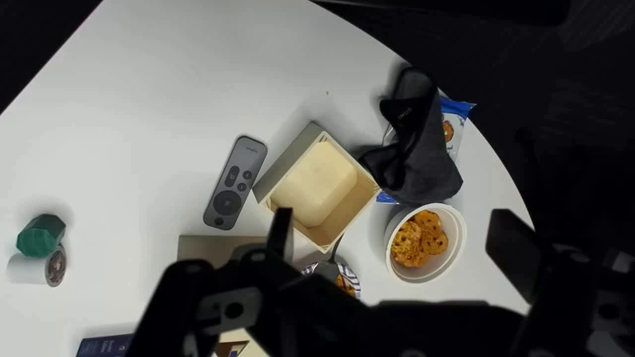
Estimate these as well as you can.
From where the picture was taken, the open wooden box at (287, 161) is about 51 centimetres away.
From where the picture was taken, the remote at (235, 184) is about 52 centimetres away.
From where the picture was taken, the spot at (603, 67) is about 162 centimetres away.
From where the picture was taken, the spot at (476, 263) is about 74 centimetres away.
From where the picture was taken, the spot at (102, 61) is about 43 centimetres away.
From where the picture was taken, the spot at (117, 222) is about 50 centimetres away.
